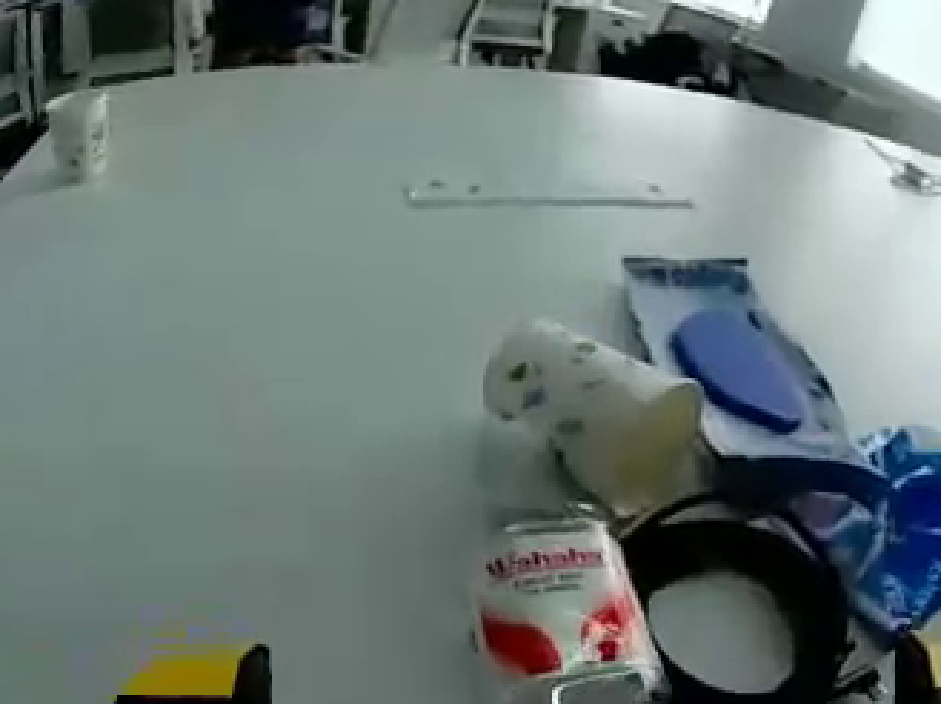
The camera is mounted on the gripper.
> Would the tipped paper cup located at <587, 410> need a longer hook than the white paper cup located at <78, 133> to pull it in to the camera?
No.
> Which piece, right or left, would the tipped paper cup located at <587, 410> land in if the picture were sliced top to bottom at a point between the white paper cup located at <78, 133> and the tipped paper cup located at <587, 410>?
Right.
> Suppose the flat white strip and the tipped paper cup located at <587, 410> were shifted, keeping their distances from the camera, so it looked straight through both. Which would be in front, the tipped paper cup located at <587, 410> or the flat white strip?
The tipped paper cup.
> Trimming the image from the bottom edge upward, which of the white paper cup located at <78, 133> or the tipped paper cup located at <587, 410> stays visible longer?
The white paper cup.
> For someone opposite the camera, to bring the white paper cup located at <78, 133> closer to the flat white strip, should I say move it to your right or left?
Left.
